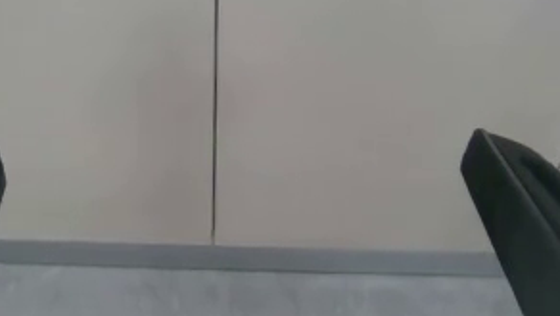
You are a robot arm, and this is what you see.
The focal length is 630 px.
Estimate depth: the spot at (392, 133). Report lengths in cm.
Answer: 75.4
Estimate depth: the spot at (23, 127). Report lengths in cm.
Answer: 70.3
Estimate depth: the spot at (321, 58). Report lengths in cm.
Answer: 67.5
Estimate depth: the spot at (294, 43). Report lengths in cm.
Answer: 66.0
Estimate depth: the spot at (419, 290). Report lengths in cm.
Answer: 99.3
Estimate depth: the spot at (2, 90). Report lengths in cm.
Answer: 66.5
